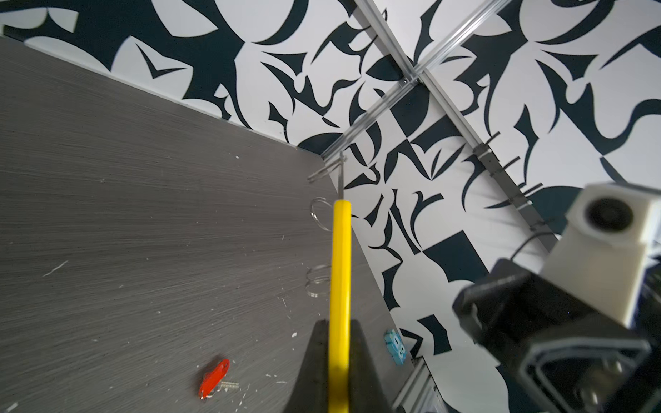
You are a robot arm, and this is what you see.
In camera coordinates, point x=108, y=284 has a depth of 298 mm.
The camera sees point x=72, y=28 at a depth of 388 mm.
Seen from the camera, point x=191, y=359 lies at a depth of 323 mm.
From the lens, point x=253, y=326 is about 405 mm away.
